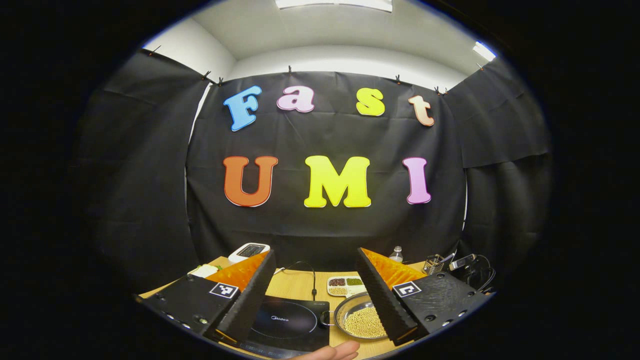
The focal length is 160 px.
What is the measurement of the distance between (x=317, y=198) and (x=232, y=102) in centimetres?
87.3

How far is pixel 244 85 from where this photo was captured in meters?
0.822

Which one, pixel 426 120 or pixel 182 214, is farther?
pixel 426 120

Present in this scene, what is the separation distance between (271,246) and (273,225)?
4.88 inches

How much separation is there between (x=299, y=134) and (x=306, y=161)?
7.00 inches

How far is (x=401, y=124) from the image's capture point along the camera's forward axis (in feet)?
2.567

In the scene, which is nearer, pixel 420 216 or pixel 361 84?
pixel 420 216

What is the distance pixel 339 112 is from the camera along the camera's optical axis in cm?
81.5

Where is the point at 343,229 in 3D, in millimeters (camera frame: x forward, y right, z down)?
(758, 125, 266)

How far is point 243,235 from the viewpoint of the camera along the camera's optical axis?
722 millimetres

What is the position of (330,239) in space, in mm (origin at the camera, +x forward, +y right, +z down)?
(740, 60, 319)

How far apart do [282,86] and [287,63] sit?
918 mm

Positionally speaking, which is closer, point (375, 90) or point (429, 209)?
point (429, 209)

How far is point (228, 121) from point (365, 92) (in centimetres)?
87.4

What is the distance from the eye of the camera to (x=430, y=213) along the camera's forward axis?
70.4 centimetres

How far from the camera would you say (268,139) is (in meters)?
0.798

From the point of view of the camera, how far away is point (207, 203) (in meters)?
0.710

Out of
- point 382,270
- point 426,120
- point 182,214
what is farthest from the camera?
point 426,120

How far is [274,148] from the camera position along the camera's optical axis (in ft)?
2.611

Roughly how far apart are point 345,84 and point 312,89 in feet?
0.722

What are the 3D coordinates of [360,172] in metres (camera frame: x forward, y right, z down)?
(0.779, 0.214, -0.060)

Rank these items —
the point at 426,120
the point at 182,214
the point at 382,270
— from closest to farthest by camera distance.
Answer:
the point at 382,270
the point at 182,214
the point at 426,120

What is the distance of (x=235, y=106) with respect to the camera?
0.802m
